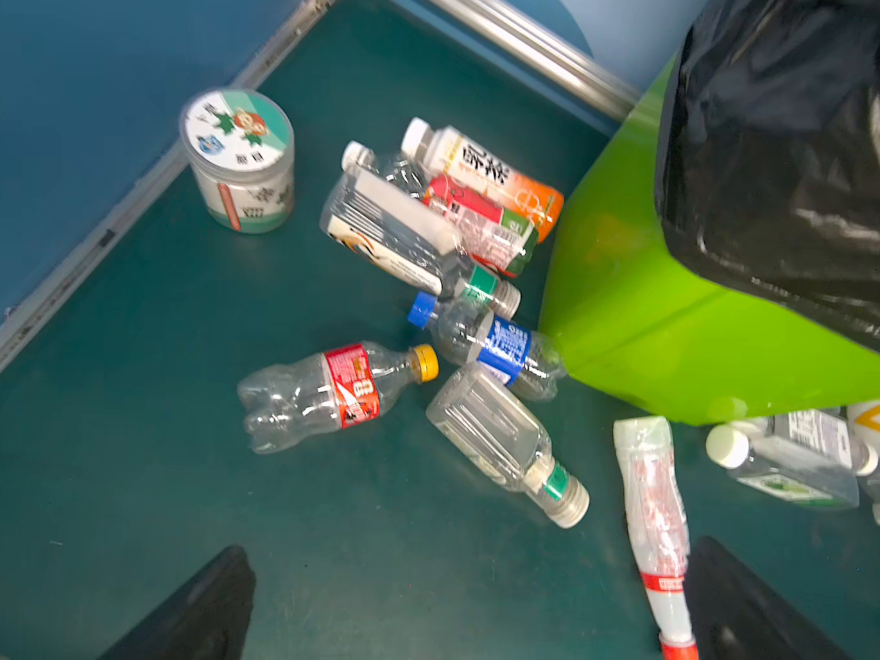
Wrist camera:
In a horizontally flipped copy of this photo, is the white bottle seen at 642,436 to the left or right of the yellow cap seen at 429,364?
=> left
In the camera image, the yellow cap seen at 429,364 is absent from which side of the white bottle seen at 642,436: left or right?
=> right
